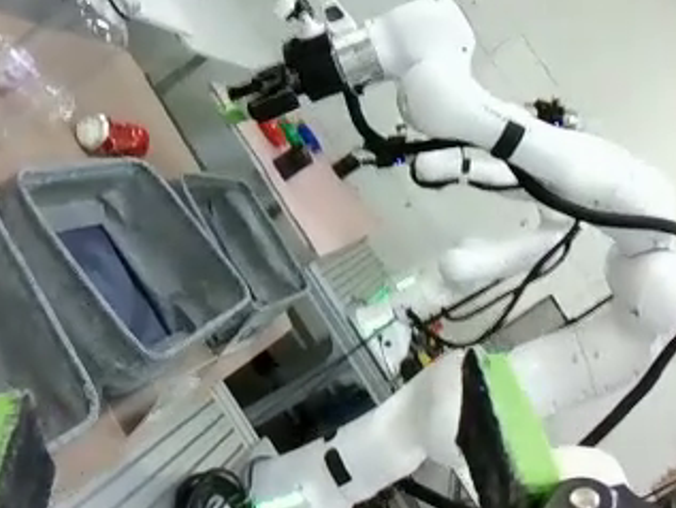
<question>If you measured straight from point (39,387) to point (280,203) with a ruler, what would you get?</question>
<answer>about 154 cm</answer>
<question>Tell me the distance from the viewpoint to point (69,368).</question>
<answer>about 59 cm</answer>
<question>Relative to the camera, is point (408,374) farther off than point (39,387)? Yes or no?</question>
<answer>yes</answer>
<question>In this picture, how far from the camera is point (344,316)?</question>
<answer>about 220 cm</answer>
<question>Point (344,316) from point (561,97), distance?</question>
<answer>about 189 cm</answer>
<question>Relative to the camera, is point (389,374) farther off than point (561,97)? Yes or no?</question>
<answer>no</answer>
